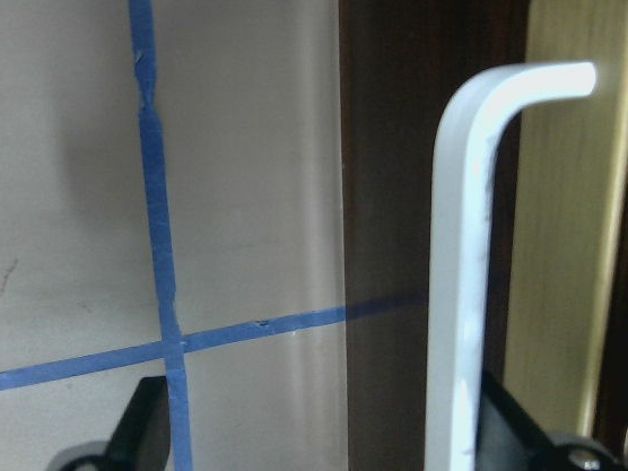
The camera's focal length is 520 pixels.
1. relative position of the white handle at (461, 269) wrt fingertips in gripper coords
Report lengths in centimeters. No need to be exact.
4 right; 4 up; 2 back
